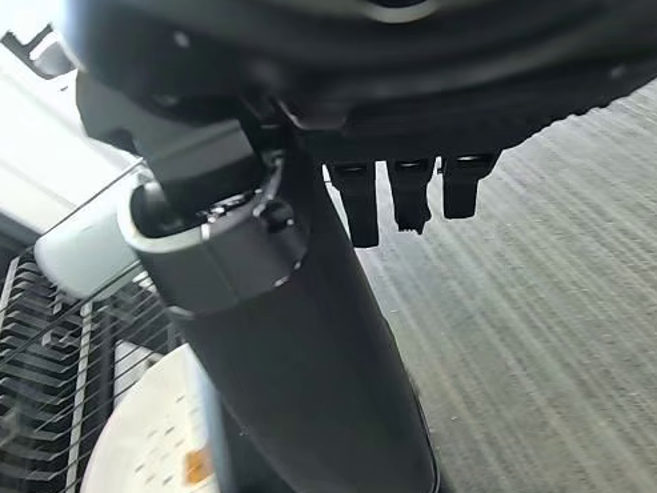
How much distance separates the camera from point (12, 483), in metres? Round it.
Approx. 0.37 m.
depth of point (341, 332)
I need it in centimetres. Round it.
Approx. 8 cm.
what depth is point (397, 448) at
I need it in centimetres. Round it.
Approx. 10 cm.
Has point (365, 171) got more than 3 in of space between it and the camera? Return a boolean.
True
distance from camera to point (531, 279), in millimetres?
Approx. 689 mm.
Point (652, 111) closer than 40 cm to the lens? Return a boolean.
False
